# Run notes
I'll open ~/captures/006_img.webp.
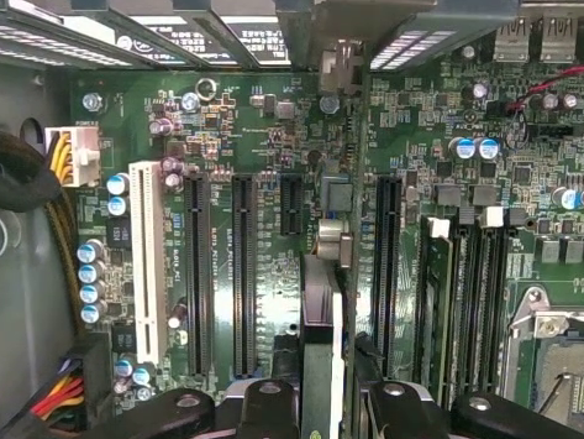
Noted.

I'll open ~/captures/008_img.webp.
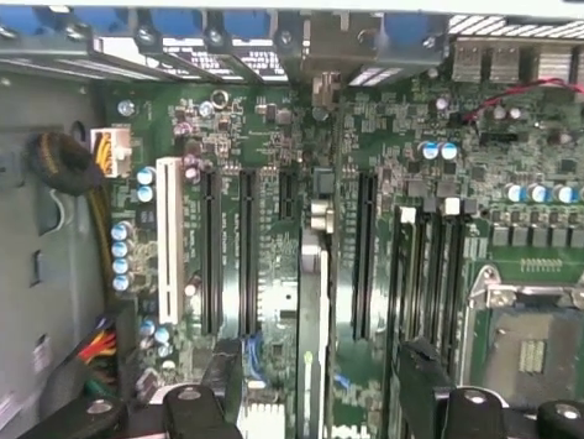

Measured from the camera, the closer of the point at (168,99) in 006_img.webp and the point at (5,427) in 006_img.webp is the point at (5,427) in 006_img.webp.
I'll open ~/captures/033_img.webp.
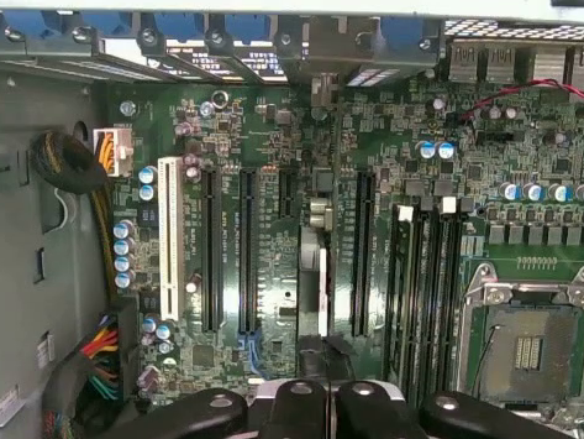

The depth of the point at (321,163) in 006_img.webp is 20.6 cm.
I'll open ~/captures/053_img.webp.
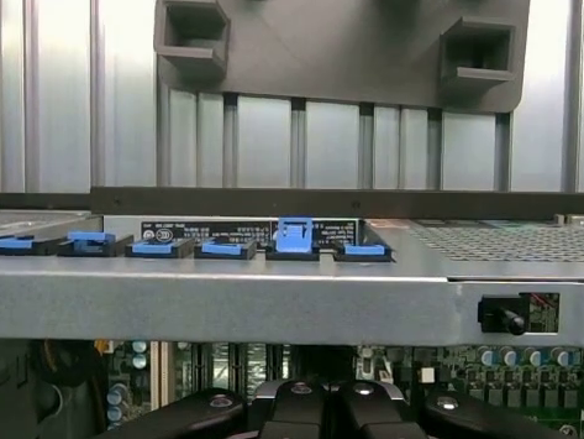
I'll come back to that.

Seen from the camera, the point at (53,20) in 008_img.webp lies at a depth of 13.3 cm.
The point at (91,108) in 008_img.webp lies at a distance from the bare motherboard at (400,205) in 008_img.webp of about 16.6 cm.
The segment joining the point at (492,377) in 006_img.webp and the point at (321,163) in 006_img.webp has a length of 12.3 cm.
